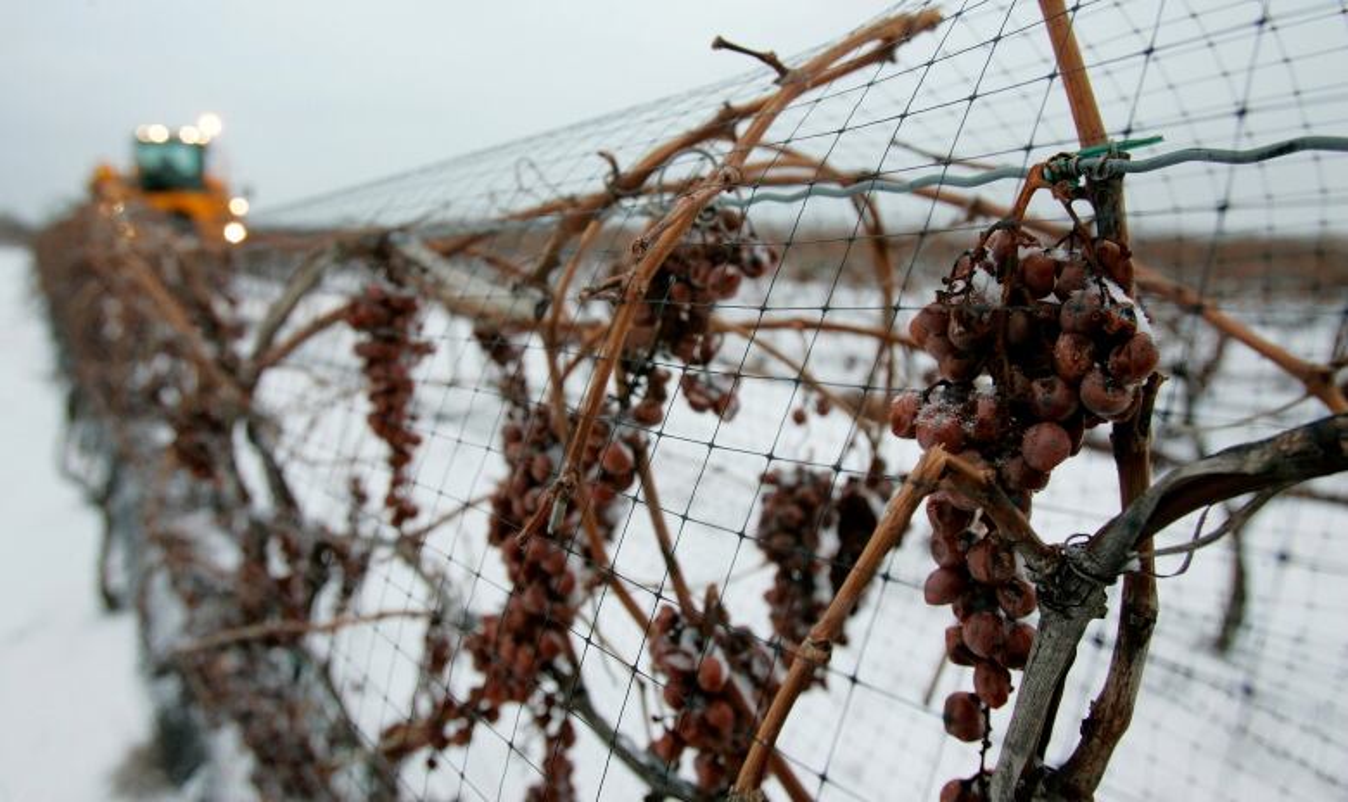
Input: How far away does the green wire clip sit from the point where this was shot (m)? No need to be exact.
Output: roughly 0.34m
Input: Please compute the straight-line distance between the green wire clip at (x=1093, y=152) and pixel (x=1041, y=267). Report lengths in m. No need to be exact.
Output: roughly 0.05m
Input: What distance separates the grape cluster at (x=1015, y=429) from the camera (m)? No need to be exact.
Output: roughly 0.33m
Input: Distance from camera to pixel (x=1042, y=398): does it exceed 0.2m? True or false?
Output: true
Input: Work out how far pixel (x=1046, y=253) is from the camera's viewpoint. Report lengths in m. No need to be exact.
Output: roughly 0.33m
Input: At what distance from the camera does pixel (x=1041, y=267) appear (m)? No need to be exact.
Output: roughly 0.33m
Input: What's the depth of pixel (x=1008, y=277) in this frame (m)? No need to be exact.
Output: roughly 0.33m
Input: What distance is there between the grape cluster at (x=1015, y=429) and pixel (x=1008, y=277) (m)? No need to be exact.
Output: roughly 0.05m
